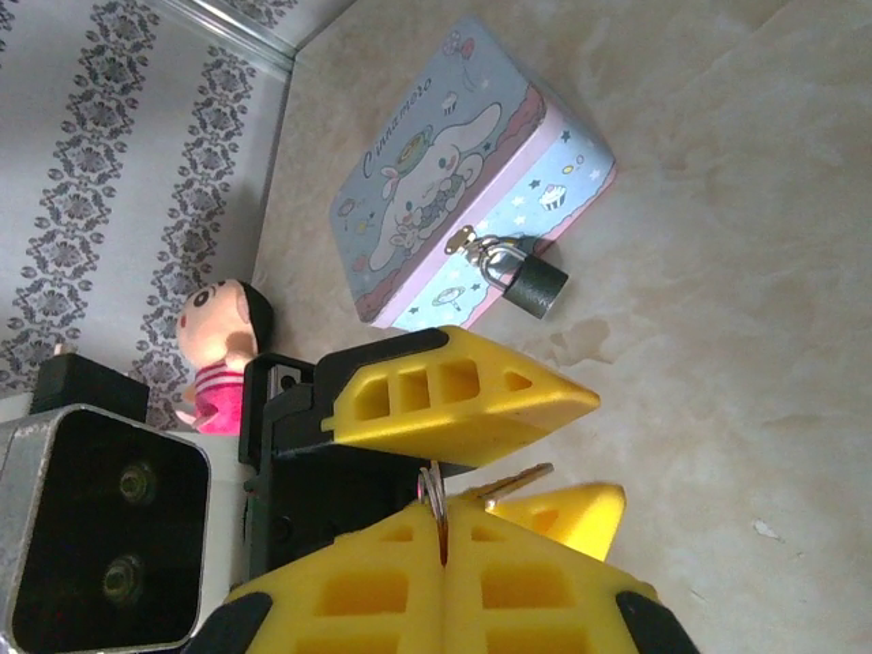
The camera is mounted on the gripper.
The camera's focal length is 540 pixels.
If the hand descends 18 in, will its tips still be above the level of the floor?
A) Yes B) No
B
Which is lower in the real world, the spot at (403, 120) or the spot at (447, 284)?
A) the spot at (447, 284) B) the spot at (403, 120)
A
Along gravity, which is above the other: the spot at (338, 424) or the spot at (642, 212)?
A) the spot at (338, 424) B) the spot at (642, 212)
A
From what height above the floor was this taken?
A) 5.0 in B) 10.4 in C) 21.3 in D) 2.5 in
B
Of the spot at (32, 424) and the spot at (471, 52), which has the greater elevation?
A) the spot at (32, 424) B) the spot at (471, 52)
A
